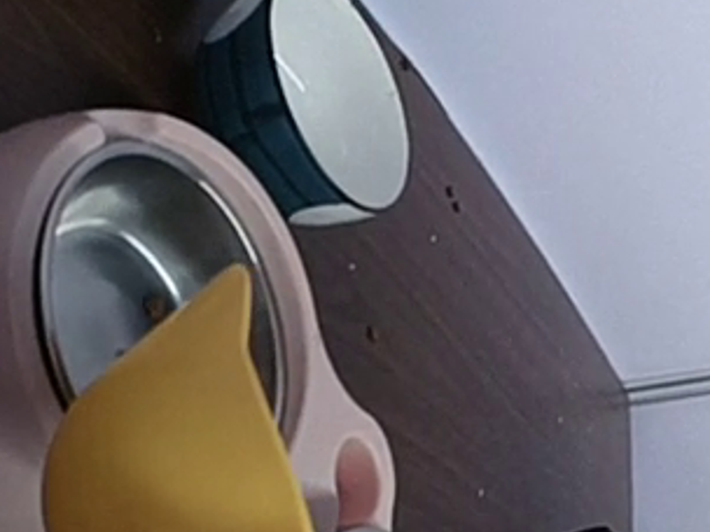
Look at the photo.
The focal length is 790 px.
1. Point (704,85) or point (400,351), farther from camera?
Point (704,85)
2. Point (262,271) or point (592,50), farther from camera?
Point (592,50)
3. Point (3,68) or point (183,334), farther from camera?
Point (3,68)
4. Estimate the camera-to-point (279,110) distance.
295 millimetres
